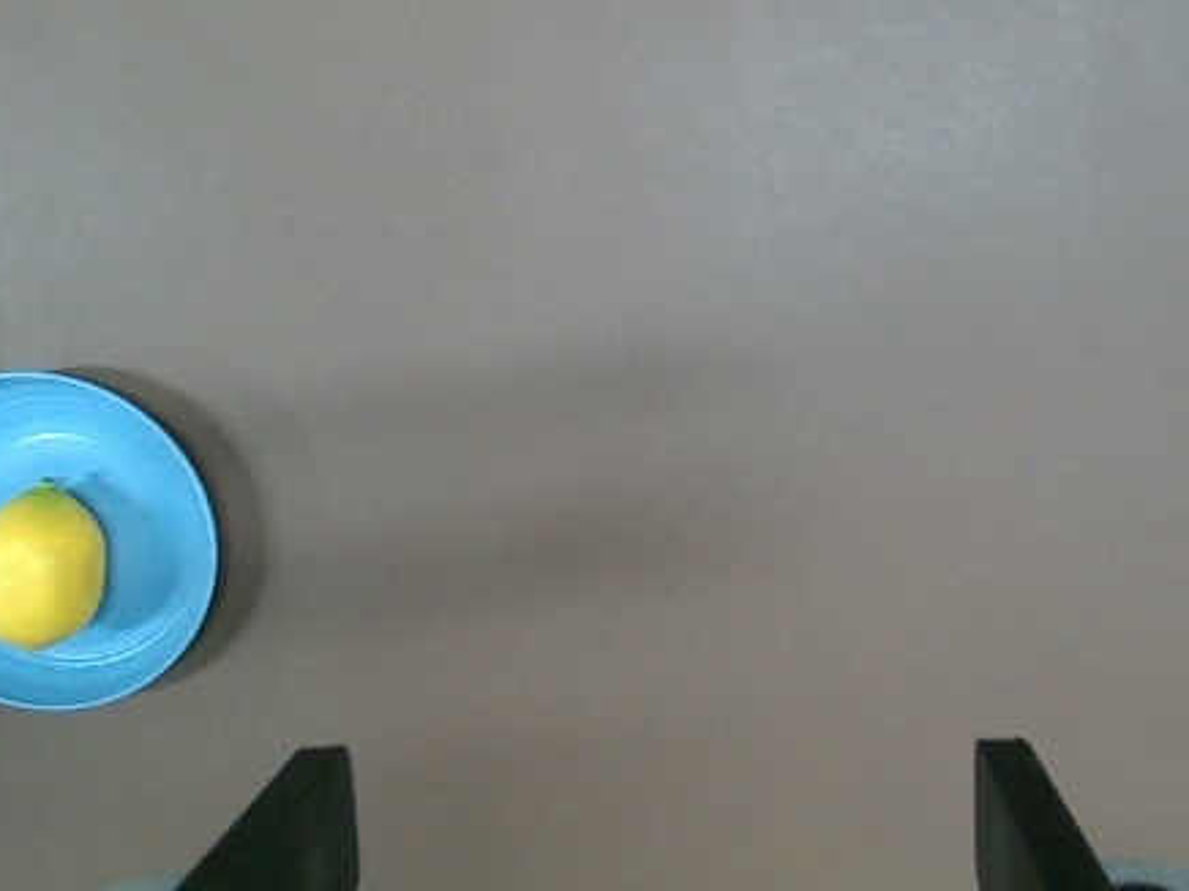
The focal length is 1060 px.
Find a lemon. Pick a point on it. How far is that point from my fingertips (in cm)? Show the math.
Where the fingertips would meet: pixel (668, 756), depth ≈ 16.4 cm
Lemon: pixel (36, 570), depth ≈ 55.5 cm
Ahead = object depth − fingertip depth = 55.5 − 16.4 = 39.1 cm
Right of the fingertips ≈ -36.1 cm
Down from the fingertips ≈ 4.6 cm
Straight-line distance = √(ahead² + right² + down²) = √(39.1² + (-36.1)² + 4.6²) = 53.4 cm
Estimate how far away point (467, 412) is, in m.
0.606
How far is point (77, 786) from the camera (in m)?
0.636
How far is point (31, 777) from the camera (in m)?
0.635
